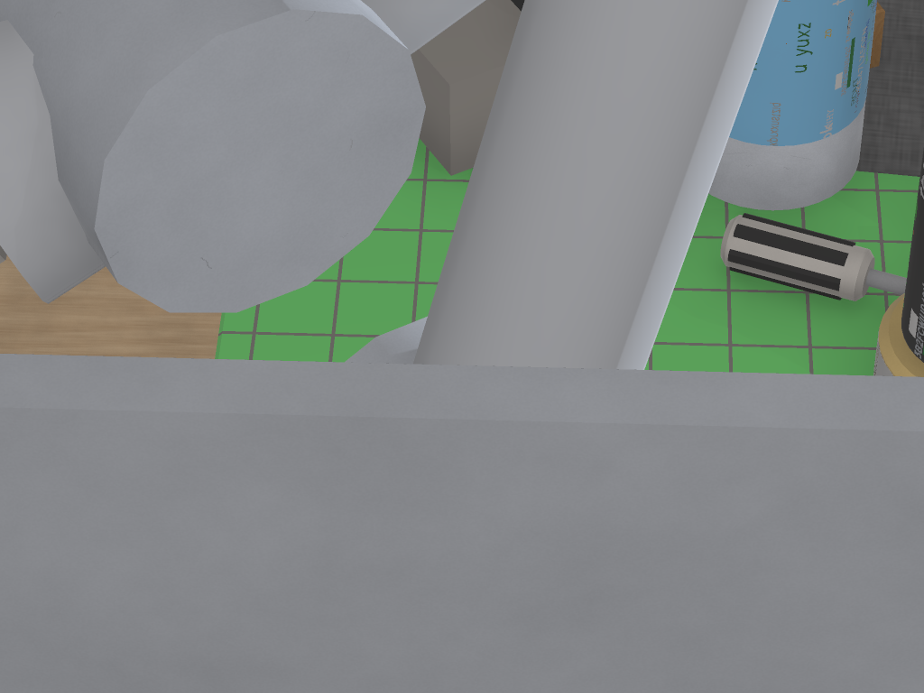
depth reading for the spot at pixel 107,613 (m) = 0.84
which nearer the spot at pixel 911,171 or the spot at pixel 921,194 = spot at pixel 921,194
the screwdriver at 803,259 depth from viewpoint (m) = 1.35
